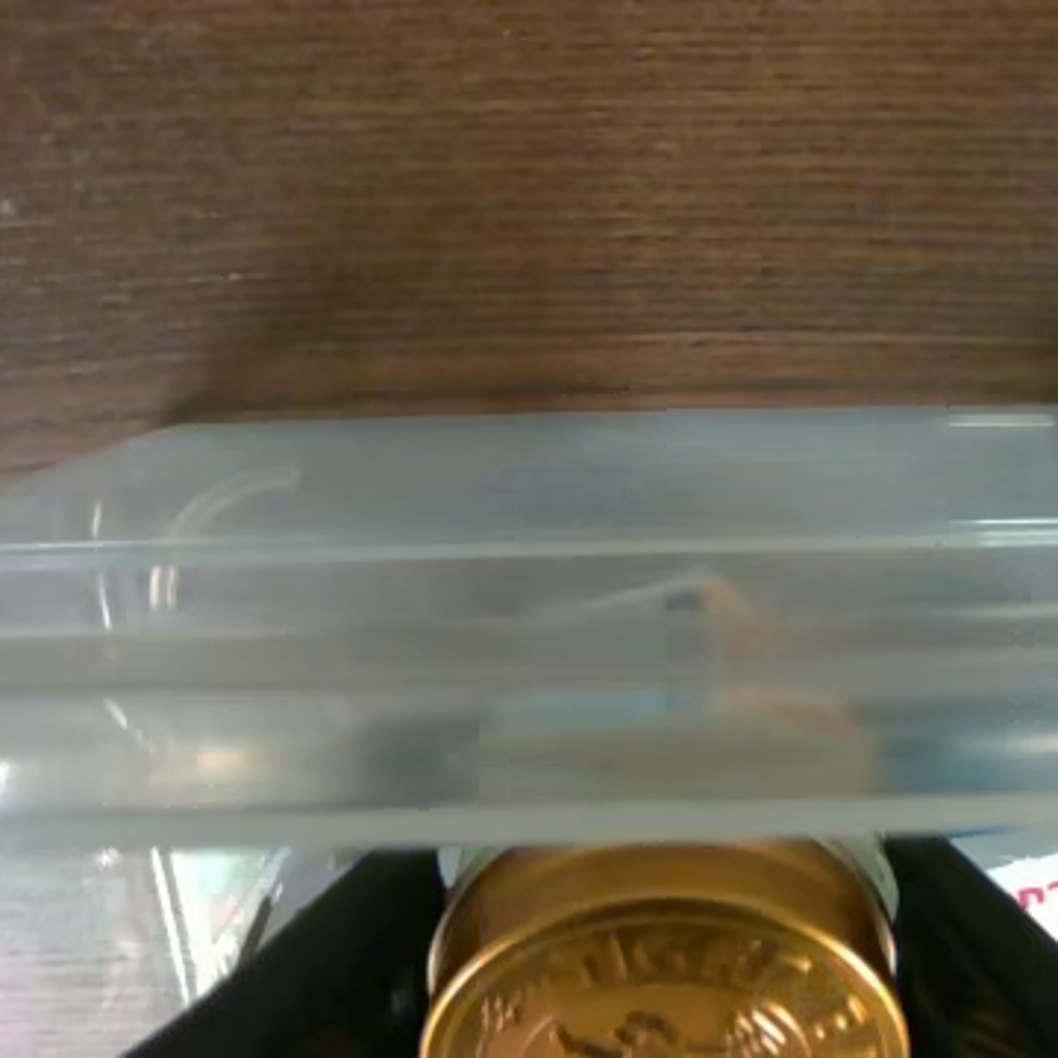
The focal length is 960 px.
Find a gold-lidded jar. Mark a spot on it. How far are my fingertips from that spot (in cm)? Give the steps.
Where the fingertips would meet: pixel (661, 868), depth ≈ 9.5 cm
Gold-lidded jar: pixel (618, 950), depth ≈ 6.6 cm
Forward = object depth − fingertip depth = 6.6 − 9.5 = -2.9 cm
Right of the fingertips ≈ -0.3 cm
Down from the fingertips ≈ -0.4 cm
Distance = √(forward² + right² + down²) = √((-2.9)² + (-0.3)² + (-0.4)²) = 2.9 cm
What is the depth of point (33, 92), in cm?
11.7
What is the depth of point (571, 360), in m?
0.128
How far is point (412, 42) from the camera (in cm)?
11.6
